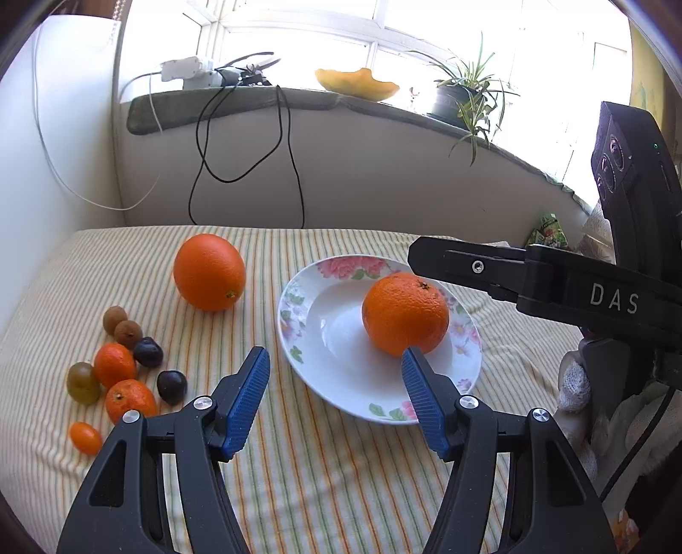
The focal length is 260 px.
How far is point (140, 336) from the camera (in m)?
0.171
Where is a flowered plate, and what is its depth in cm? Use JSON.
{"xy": [325, 341], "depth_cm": 20.8}
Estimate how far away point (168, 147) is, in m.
0.373
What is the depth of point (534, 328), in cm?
28.0
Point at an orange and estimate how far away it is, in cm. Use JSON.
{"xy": [406, 312], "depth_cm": 18.2}
